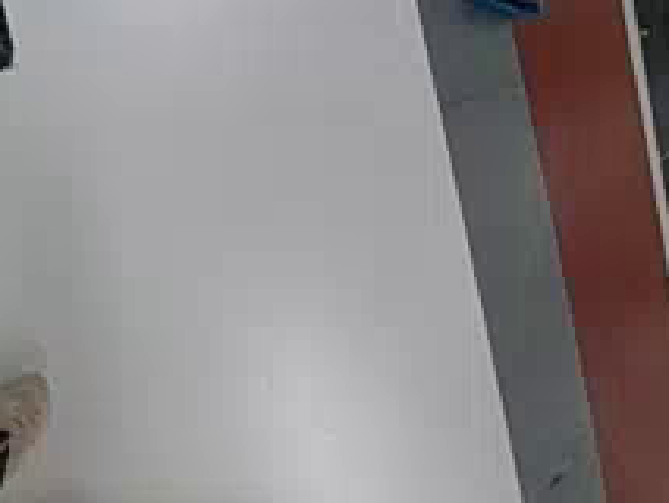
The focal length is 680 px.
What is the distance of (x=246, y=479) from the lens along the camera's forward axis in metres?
0.392

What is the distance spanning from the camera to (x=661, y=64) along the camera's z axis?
2.962 metres

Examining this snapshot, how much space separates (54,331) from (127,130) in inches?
4.26

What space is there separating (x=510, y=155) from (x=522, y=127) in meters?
0.122

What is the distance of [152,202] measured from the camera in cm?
35.5

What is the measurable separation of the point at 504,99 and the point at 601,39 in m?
0.752

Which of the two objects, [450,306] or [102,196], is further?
[450,306]

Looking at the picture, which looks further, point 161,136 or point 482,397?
point 482,397

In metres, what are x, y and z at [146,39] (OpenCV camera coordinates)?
(-0.100, -0.112, 0.354)

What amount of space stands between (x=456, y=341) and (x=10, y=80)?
36.1cm

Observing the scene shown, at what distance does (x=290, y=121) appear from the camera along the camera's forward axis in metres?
0.419

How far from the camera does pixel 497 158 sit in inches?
80.52

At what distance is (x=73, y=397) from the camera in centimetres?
32.3

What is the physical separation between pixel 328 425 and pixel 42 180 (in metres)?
0.232

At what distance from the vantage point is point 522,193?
2.135m

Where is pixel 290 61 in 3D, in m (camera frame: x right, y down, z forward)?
(-0.028, -0.118, 0.420)

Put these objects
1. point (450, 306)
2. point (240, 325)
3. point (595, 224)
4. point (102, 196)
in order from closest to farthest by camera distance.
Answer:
point (102, 196) < point (240, 325) < point (450, 306) < point (595, 224)

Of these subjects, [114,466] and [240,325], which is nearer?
[114,466]

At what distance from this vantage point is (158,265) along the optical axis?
1.168ft

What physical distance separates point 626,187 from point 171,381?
262.7 centimetres

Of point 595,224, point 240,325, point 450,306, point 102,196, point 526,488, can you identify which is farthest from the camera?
point 595,224

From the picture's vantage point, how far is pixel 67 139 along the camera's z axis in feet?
1.062

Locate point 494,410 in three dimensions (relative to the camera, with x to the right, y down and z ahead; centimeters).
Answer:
(12.8, 12.8, 55.8)
